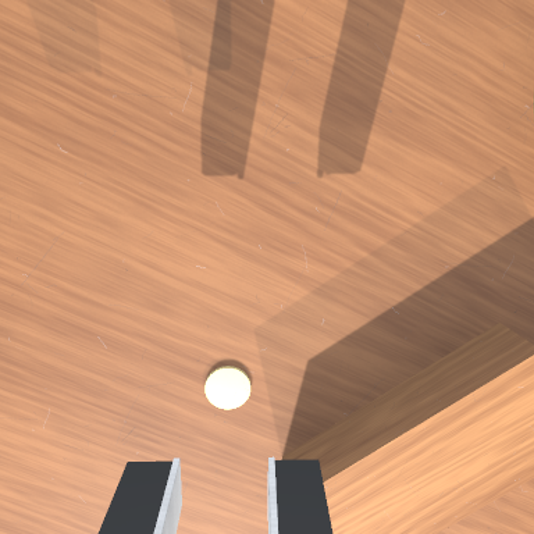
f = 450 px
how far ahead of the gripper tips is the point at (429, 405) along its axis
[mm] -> 37 millimeters.
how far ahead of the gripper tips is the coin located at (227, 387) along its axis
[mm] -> 57 millimeters.
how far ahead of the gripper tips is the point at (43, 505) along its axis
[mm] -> 55 millimeters.
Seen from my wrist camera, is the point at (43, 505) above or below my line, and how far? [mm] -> 59 millimeters down.
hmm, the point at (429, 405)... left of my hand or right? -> Right.
